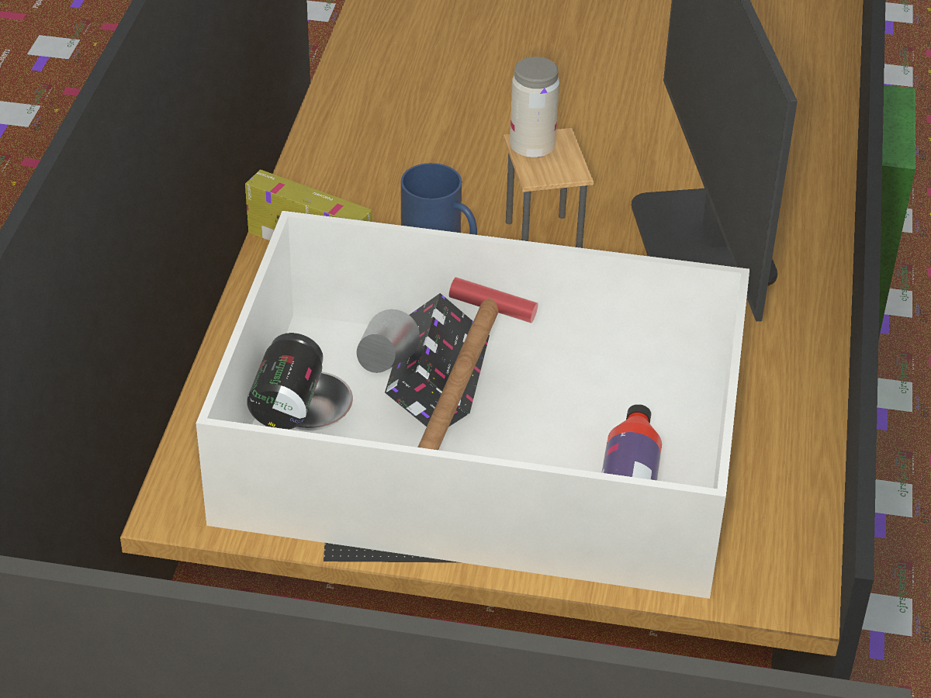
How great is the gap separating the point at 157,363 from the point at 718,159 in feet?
3.521

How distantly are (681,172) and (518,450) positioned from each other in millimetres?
641

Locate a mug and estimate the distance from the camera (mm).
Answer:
(434, 198), 2587 mm

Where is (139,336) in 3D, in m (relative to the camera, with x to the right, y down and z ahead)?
(-0.517, -0.020, 3.042)

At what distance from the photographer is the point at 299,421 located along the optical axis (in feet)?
7.704

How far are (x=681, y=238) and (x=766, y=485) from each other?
0.477 meters

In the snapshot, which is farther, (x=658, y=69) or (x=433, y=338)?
(x=658, y=69)

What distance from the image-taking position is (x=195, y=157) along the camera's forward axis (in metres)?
3.237

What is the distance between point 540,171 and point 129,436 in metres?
0.881

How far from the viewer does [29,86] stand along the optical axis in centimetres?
459.2

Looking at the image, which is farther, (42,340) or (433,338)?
(42,340)

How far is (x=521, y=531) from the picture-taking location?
2.198 meters

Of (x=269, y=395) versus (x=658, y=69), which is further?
(x=658, y=69)

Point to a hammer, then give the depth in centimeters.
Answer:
[472,348], 237.1 centimeters

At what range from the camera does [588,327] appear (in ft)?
8.185

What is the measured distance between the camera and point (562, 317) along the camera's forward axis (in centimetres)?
249.1

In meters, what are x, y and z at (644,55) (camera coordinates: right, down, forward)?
(0.285, -0.468, 3.062)

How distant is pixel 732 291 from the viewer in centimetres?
241.3

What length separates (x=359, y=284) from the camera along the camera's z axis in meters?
2.515
